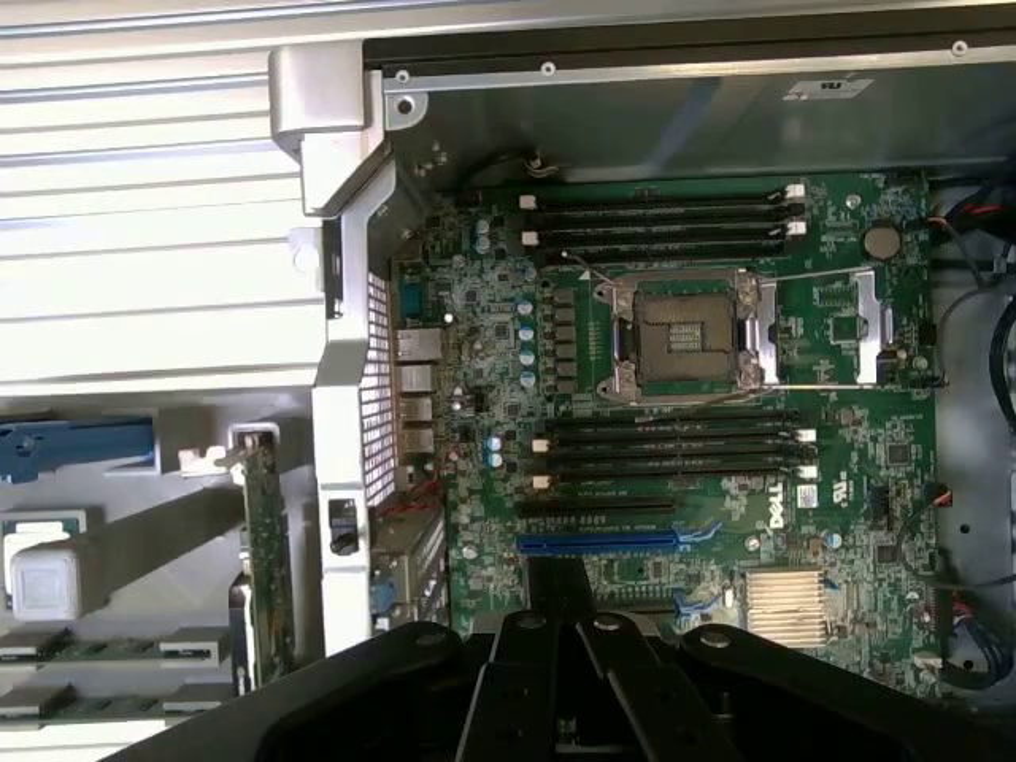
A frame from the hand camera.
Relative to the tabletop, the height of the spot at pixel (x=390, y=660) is 11.1 in.
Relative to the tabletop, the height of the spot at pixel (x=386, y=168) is 5.8 in.
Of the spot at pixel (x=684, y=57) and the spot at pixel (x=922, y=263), the spot at pixel (x=684, y=57) is higher.
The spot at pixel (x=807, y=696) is 11.3 in above the tabletop.
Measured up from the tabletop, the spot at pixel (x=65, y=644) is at 0.7 in.
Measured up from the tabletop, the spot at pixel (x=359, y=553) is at 6.4 in.
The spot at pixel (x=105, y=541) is 4.8 in above the tabletop.
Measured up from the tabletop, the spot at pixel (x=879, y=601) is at 0.0 in.
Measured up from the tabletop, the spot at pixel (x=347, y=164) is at 6.3 in.
